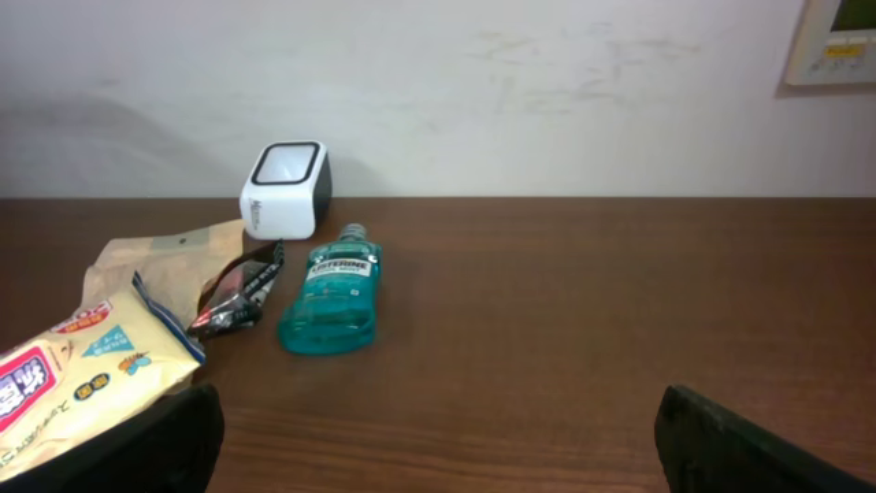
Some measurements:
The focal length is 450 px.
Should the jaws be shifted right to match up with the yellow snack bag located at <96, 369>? no
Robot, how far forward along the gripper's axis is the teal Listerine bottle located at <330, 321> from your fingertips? 22.3 centimeters
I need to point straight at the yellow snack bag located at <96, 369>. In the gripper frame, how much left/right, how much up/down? 22.0 centimeters left; 12.0 centimeters down
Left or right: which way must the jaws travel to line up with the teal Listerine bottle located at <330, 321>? left
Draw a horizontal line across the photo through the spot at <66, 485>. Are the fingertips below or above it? above
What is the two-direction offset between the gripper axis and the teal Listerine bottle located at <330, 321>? 8.4 centimeters left; 13.0 centimeters down
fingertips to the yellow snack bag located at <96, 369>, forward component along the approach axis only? 15.2 centimeters
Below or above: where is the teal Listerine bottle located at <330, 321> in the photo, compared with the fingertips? above
